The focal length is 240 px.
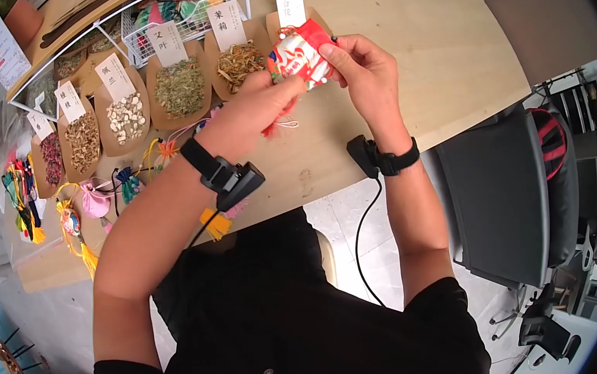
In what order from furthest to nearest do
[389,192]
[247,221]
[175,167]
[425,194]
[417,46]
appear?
[417,46] > [247,221] > [389,192] > [425,194] > [175,167]

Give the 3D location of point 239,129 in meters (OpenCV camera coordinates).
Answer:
(-0.062, -0.060, 0.238)

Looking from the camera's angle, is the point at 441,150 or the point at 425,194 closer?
the point at 425,194

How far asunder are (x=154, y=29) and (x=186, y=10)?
0.079 meters

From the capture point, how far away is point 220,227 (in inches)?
15.04

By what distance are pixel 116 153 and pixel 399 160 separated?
0.475m

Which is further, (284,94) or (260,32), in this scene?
(260,32)

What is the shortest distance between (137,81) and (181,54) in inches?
4.01

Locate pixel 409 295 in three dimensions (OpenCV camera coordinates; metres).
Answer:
(0.178, 0.171, 0.318)

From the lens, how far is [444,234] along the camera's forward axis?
1.059 feet

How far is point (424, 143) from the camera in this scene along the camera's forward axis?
453mm

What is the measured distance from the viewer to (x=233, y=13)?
32.8 centimetres

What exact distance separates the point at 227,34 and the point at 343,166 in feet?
1.076

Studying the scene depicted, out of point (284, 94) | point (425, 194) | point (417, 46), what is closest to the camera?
point (284, 94)

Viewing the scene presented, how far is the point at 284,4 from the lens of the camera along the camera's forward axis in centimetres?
36.4

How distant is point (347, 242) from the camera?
115.8cm

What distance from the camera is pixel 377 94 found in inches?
9.99

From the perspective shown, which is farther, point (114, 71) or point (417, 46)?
point (417, 46)

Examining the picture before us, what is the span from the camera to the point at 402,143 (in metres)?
0.284

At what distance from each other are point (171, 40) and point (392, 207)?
474 millimetres

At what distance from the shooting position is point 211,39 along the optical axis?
353 millimetres

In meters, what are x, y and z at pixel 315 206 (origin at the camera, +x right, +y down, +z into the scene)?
(0.081, 0.092, 1.143)

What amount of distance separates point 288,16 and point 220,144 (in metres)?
0.332
